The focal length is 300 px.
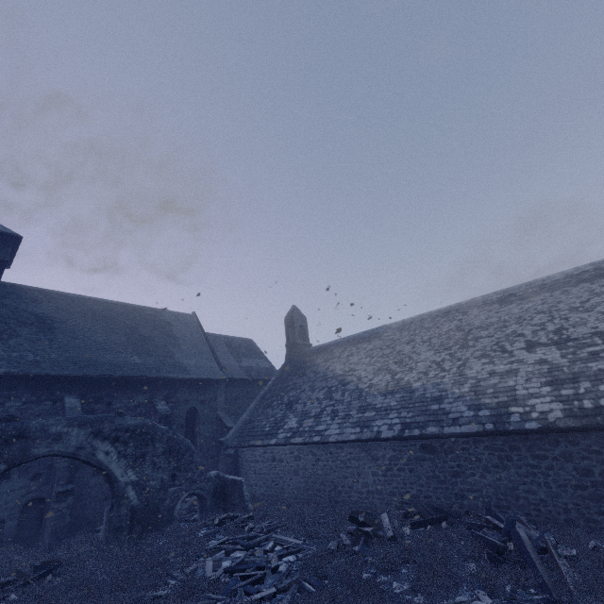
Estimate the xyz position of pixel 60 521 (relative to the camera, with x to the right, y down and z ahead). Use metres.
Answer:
(-9.88, 8.99, 12.38)

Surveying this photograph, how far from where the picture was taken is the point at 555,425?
868 centimetres

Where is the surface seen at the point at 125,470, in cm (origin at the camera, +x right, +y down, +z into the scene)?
(-706, 672, 1205)

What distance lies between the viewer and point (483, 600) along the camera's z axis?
5.90 metres

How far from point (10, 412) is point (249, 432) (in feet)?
37.1

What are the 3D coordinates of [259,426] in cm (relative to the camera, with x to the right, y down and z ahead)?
(-260, 751, 1828)

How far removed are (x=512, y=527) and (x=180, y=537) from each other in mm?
10775

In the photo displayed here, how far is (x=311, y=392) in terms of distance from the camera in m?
18.1

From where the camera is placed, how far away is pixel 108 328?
19375 mm

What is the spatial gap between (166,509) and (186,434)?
662 centimetres

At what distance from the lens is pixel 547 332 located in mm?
11875

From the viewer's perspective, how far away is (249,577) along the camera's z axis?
802cm

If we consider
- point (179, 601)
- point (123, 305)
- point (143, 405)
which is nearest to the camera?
point (179, 601)

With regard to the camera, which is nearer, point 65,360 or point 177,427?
point 65,360

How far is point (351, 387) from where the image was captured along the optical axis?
53.1ft

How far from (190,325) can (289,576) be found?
19.8 m

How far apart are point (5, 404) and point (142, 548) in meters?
9.14

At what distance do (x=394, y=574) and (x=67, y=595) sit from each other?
830 centimetres

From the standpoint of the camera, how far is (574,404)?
8898 millimetres

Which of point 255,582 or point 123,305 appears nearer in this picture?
point 255,582

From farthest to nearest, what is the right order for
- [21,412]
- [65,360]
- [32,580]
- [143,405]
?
[143,405], [65,360], [21,412], [32,580]

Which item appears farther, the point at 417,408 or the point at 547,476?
the point at 417,408

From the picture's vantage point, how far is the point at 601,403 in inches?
335
